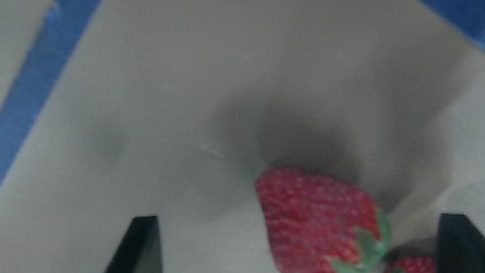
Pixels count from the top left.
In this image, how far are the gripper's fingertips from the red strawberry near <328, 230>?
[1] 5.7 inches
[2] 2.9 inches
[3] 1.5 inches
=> 3
